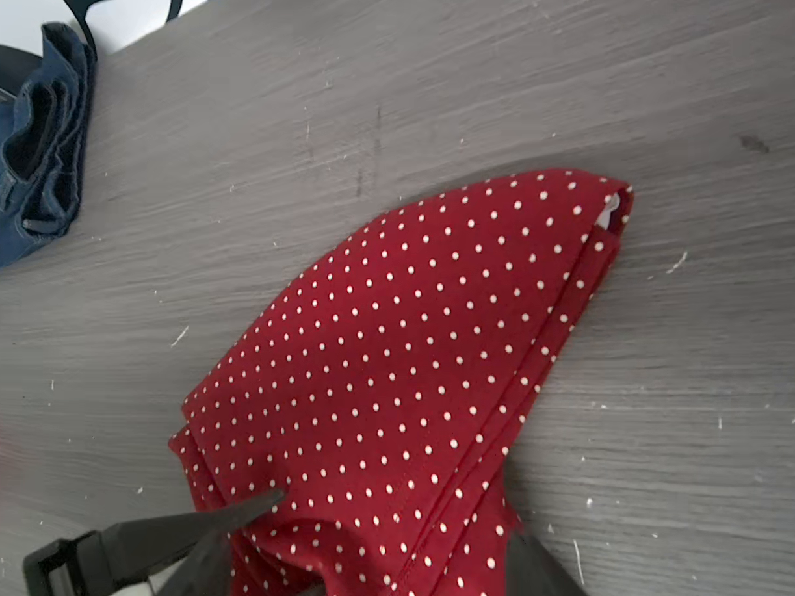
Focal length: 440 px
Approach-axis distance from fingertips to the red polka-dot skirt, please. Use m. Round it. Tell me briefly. About 0.12 metres, forward only.
